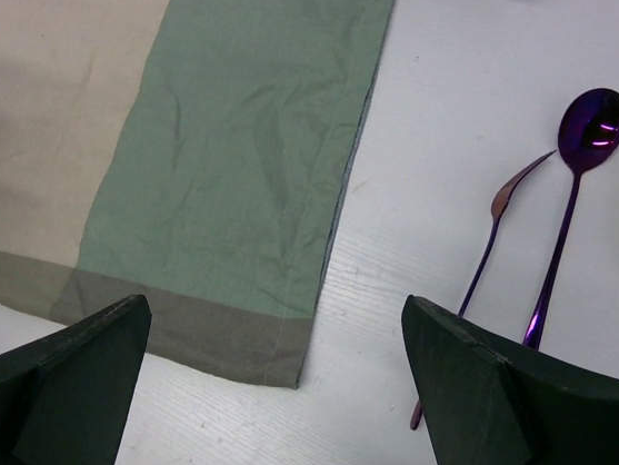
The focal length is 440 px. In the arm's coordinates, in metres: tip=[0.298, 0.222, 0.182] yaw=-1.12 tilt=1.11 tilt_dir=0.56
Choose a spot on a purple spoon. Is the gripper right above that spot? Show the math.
Purple spoon: pixel (576, 190)
Where the gripper would land: (331, 330)
Error right in the image ≈ 0.173 m
Error up in the image ≈ 0.091 m
Image right, in the arm's axes = (cos(yaw), sin(yaw)) = (cos(-1.12), sin(-1.12)) = (0.436, -0.900)
Image up, in the arm's axes = (-sin(yaw), cos(yaw)) = (0.900, 0.436)
Move = error right × image right + error up × image up = 0.173 × (0.436, -0.900) + 0.091 × (0.900, 0.436) = (0.157, -0.116) m
Goal = tip + move = (0.298, 0.222) + (0.157, -0.116) = (0.455, 0.106) m
Length of the move = √(0.157² + (-0.116)²) = 0.195 m
Lined up (within 0.02 m)? 0.195 ≥ 0.02, so no
